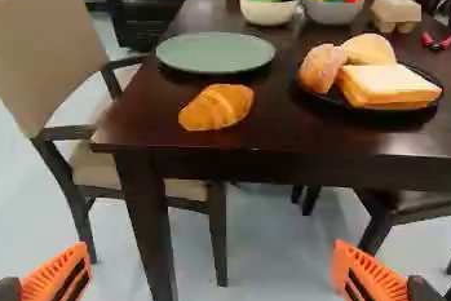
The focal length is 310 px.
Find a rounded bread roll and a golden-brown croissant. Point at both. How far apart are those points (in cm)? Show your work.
Rounded bread roll: at (322, 69), depth ≈ 51.6 cm
Golden-brown croissant: at (216, 106), depth ≈ 44.3 cm
Gap across the image ≈ 19.6 cm
Depth gap = 51.6 − 44.3 = 7.3 cm
Total distance = √(gap across the image² + depth gap²) = √(19.6² + 7.3²) = 20.9 cm
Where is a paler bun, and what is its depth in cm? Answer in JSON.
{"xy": [368, 49], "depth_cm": 56.9}
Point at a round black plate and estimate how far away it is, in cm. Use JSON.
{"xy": [414, 114], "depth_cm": 48.7}
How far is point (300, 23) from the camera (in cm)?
88.7
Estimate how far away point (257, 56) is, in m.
0.661
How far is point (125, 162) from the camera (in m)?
0.448
